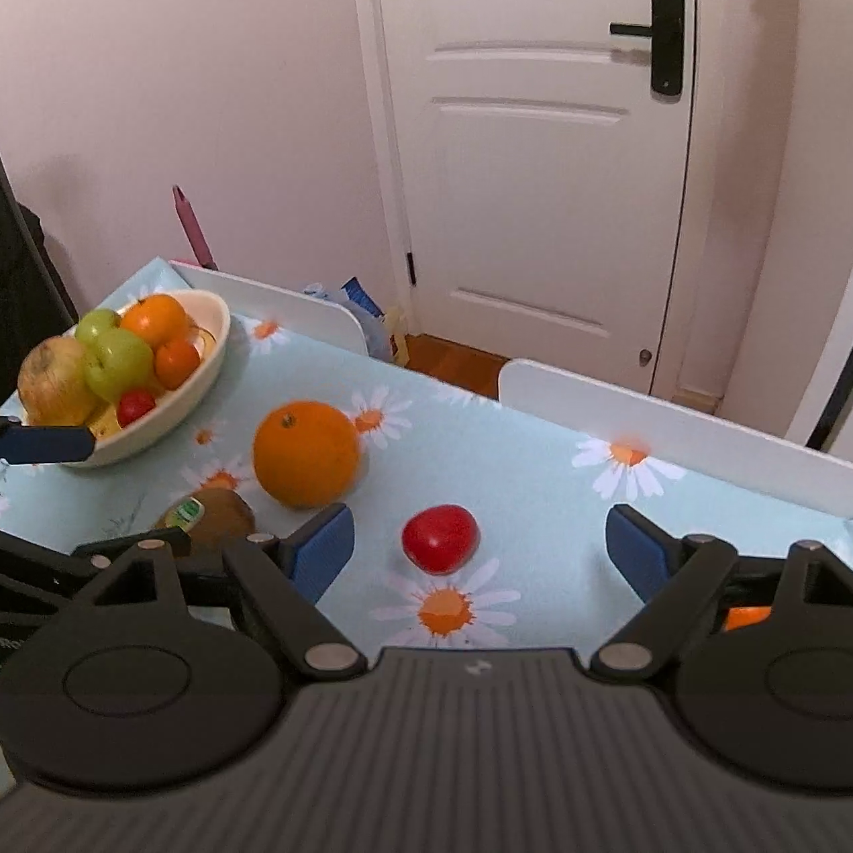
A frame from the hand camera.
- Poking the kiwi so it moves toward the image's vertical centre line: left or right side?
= left
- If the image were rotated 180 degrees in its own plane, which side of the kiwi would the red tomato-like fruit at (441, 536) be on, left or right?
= left
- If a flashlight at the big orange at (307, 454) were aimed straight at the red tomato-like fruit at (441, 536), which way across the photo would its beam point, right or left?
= right
